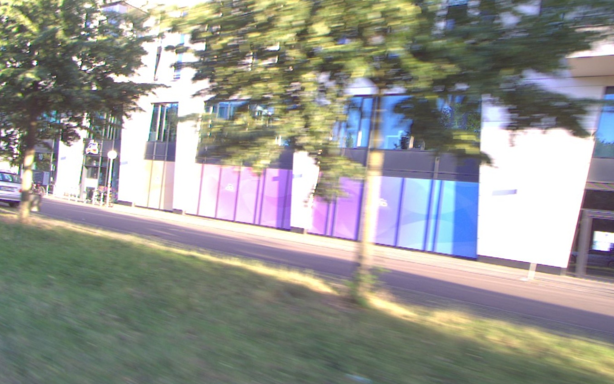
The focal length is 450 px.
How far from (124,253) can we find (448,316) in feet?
22.0

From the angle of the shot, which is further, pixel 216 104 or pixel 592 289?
pixel 592 289

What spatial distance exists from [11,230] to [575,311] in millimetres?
13053

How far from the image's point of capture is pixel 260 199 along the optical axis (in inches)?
991

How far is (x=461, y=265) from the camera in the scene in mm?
16115

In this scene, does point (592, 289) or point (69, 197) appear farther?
point (69, 197)

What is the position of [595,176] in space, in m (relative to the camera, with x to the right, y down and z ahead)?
(10.67, -0.58, 15.79)

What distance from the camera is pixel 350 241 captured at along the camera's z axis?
2152 cm

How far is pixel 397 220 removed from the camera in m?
20.2

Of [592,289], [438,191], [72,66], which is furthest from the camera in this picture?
[438,191]

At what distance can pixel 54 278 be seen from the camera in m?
6.97

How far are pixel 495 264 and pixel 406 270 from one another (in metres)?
6.08

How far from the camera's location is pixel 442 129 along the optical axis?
20.2 feet

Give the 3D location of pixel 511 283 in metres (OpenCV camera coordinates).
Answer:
(6.05, 2.60, 12.62)

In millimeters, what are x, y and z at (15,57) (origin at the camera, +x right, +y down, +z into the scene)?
(-7490, -3318, 12436)

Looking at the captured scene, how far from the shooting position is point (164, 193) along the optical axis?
30.0 metres

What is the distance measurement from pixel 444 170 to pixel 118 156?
947 inches

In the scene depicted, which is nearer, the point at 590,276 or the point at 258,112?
the point at 258,112

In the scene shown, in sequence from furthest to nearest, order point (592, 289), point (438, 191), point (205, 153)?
1. point (438, 191)
2. point (592, 289)
3. point (205, 153)

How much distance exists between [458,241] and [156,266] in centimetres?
1377

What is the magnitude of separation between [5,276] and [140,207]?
25694 mm

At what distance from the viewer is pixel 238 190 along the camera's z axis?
2622 cm

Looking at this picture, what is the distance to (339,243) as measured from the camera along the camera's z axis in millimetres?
19898
